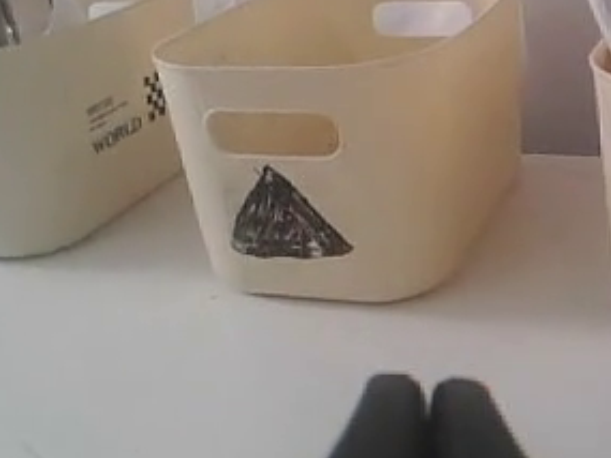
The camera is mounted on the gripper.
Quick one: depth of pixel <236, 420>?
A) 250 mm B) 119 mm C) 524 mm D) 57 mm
C

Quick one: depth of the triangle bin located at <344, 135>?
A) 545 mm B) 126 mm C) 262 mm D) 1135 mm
A

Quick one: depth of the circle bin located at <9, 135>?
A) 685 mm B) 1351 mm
A

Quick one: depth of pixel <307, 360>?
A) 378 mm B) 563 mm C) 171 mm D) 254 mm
B

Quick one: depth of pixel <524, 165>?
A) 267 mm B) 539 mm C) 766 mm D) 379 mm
C

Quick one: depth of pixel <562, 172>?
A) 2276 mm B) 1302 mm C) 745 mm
C

